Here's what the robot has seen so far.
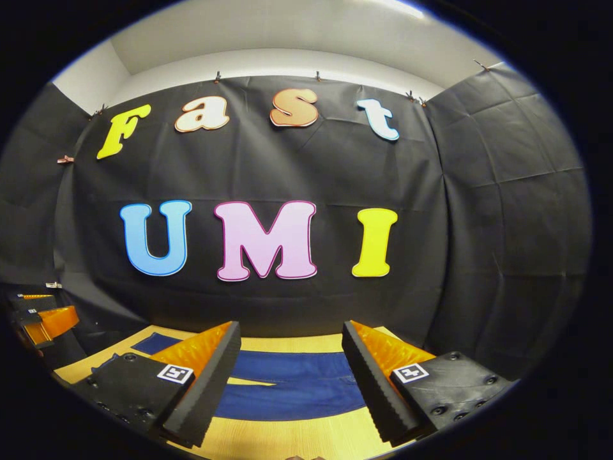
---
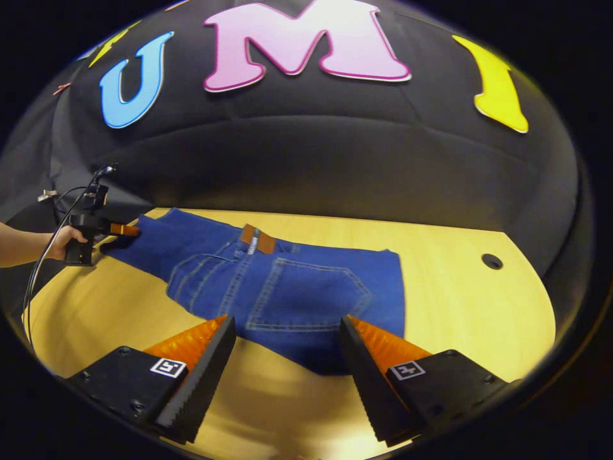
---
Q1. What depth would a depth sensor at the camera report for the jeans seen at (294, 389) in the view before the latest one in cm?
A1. 35.9 centimetres

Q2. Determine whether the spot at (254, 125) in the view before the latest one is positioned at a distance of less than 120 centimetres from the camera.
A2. Yes

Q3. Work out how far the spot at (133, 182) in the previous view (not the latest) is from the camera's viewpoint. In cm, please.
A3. 51.8 centimetres

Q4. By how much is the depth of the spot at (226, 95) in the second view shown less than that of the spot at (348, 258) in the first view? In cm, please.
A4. 35.4 centimetres

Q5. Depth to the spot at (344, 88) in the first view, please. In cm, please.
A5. 62.2 centimetres

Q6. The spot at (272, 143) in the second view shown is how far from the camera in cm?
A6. 38.2 centimetres

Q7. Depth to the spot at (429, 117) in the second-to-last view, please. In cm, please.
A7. 64.6 centimetres

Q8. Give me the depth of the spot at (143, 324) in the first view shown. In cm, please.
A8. 58.3 centimetres

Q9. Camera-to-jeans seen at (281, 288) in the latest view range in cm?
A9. 25.7 centimetres

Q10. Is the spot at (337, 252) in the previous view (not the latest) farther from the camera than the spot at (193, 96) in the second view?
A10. Yes

